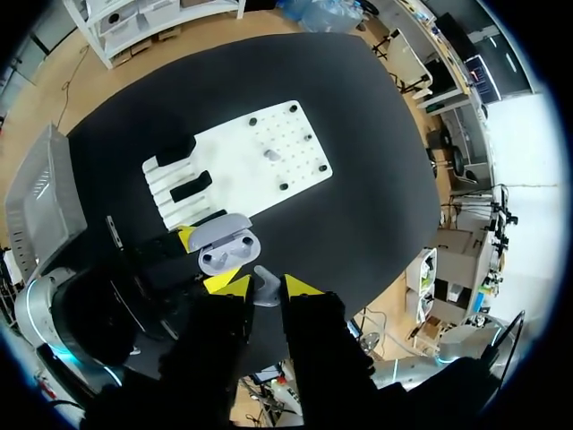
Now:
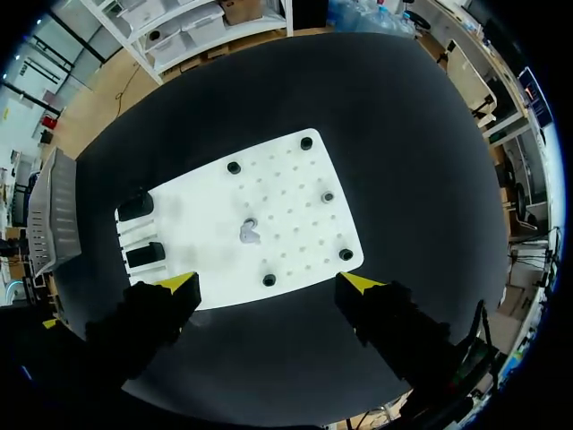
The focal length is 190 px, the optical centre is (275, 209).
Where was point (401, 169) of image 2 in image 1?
[346, 123]
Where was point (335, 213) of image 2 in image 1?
[312, 146]
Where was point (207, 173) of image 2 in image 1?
[233, 125]
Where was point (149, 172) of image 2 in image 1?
[173, 129]
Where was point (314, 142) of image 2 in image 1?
[298, 108]
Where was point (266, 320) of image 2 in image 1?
[283, 218]
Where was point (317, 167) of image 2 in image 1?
[300, 121]
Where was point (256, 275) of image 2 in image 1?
[274, 185]
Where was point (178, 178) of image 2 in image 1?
[209, 130]
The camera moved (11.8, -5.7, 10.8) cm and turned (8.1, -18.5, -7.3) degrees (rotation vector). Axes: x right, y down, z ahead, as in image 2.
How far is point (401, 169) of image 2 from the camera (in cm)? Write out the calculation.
In image 1: (346, 123)
Lens distortion: too large to triangulate
Depth by eye: about 18.8 cm
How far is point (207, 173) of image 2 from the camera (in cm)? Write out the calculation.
In image 1: (233, 125)
Lens distortion: too large to triangulate
Depth by eye: about 19.9 cm
